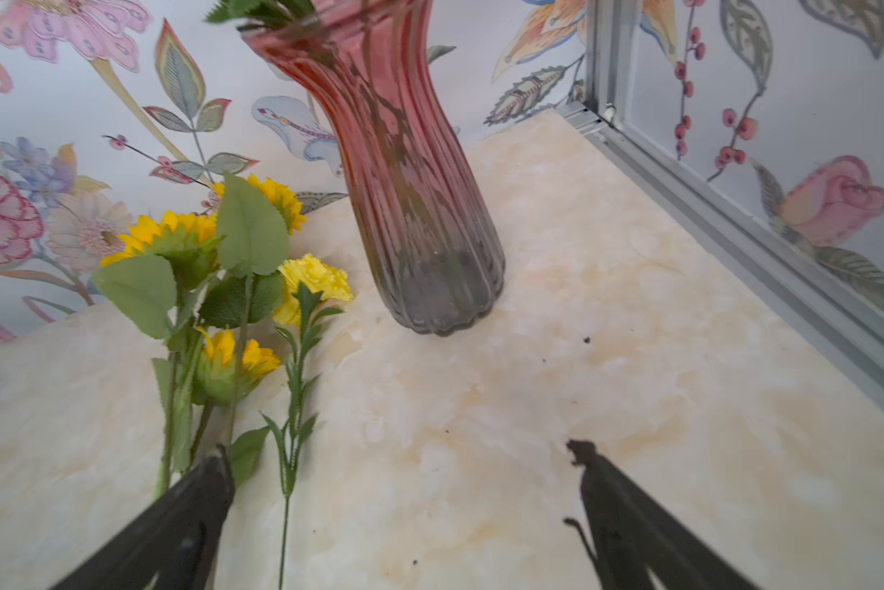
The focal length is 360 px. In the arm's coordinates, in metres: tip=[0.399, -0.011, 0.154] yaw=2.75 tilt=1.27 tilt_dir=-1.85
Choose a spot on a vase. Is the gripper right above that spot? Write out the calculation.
Vase: at (351, 52)
Going straight down, the gripper lands at: (493, 575)
Offset right in the image: about -0.002 m
Offset up in the image: about 0.140 m
Image right, in the arm's axes = (cos(yaw), sin(yaw)) = (cos(2.75), sin(2.75)) = (-0.924, 0.382)
Image up, in the arm's axes = (-sin(yaw), cos(yaw)) = (-0.382, -0.924)
Move = offset right * image right + offset up * image up = -0.002 * (-0.924, 0.382) + 0.140 * (-0.382, -0.924) = (-0.052, -0.130) m
Target = tip + move = (0.399, -0.011) + (-0.052, -0.130) = (0.347, -0.141) m
Distance to move = sqrt((-0.052)^2 + (-0.130)^2) = 0.140 m
Lined up (within 0.02 m)? 0.140 >= 0.02, so no
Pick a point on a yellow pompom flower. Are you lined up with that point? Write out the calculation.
Yellow pompom flower: at (326, 279)
Going straight down, the gripper lands at: (493, 575)
Offset right in the image: about -0.106 m
Offset up in the image: about 0.192 m
Image right, in the arm's axes = (cos(yaw), sin(yaw)) = (cos(2.75), sin(2.75)) = (-0.924, 0.382)
Image up, in the arm's axes = (-sin(yaw), cos(yaw)) = (-0.382, -0.924)
Move = offset right * image right + offset up * image up = -0.106 * (-0.924, 0.382) + 0.192 * (-0.382, -0.924) = (0.025, -0.218) m
Target = tip + move = (0.399, -0.011) + (0.025, -0.218) = (0.424, -0.229) m
Distance to move = sqrt(0.025^2 + (-0.218)^2) = 0.219 m
Lined up (within 0.02 m)? 0.219 >= 0.02, so no
